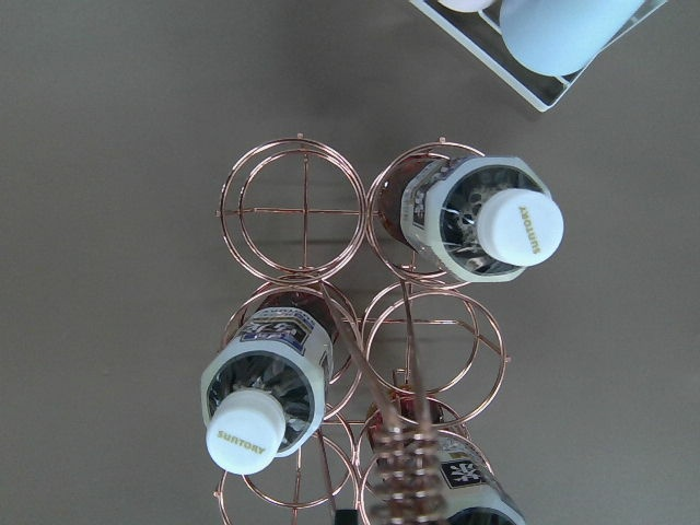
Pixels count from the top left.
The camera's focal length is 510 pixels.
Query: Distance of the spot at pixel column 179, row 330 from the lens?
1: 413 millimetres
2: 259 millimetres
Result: 1
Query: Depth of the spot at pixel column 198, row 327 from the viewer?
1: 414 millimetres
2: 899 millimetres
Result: 1
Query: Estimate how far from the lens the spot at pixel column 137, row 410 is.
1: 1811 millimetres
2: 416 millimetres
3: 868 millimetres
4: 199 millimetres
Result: 2
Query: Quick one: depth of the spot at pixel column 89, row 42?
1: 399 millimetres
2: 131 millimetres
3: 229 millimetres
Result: 1
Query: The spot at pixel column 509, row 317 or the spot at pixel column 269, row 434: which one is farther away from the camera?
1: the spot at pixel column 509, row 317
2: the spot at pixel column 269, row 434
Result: 1
